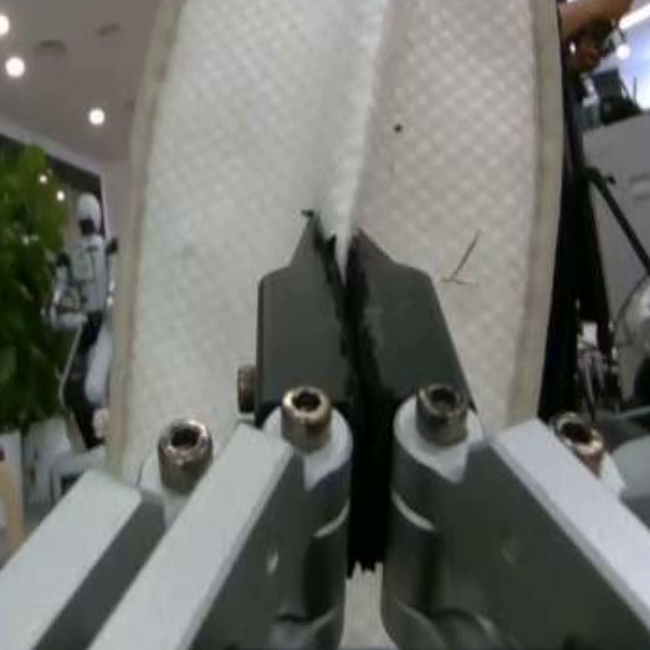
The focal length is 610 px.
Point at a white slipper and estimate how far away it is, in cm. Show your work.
Location: (339, 95)
Opposite edges: (132, 136), (560, 152)
Apparent span = sqrt((560 - 132)^2 + (152 - 136)^2) = 428 px
Physical span ≈ 12.7 cm
Distance = focal length * physical span / apparent span = 610 * 12.7 / 428 = 18.1 cm
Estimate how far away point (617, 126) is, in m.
2.277
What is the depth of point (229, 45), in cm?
18.6
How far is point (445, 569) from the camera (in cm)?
9.2
